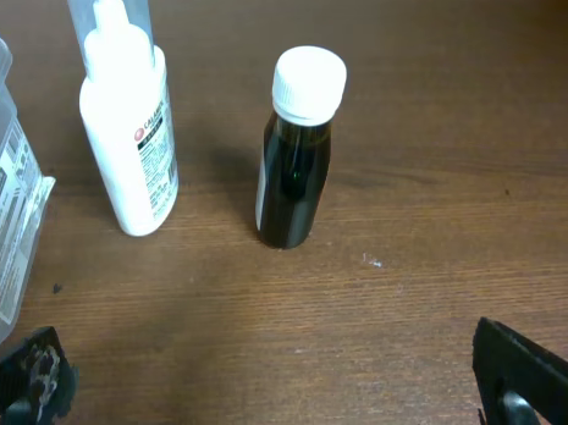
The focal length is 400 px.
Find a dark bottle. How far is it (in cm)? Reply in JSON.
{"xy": [310, 72], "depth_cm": 16.4}
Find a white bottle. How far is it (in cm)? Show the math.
Position in the image: (123, 97)
Endpoints: (80, 113), (169, 102)
Apparent span = √((169 - 80)² + (113 - 102)²) = 90 px
Actual span ≈ 4.0 cm
Distance from the camera = focal length × actual span / apparent span = 400 × 4.0 / 90 = 17.8 cm
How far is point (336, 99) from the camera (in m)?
0.166
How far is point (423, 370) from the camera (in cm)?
20.1
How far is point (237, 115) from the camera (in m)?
0.312
